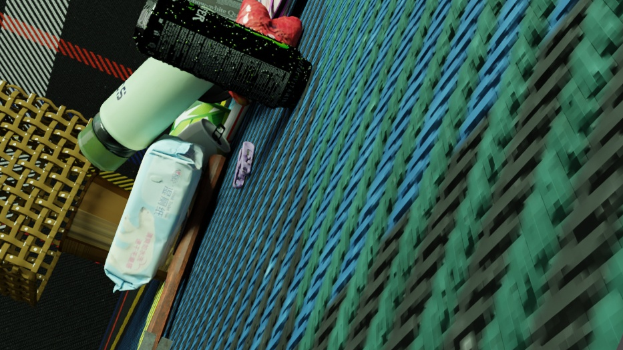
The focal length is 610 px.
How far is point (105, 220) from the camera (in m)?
0.898
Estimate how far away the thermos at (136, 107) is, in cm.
73.3
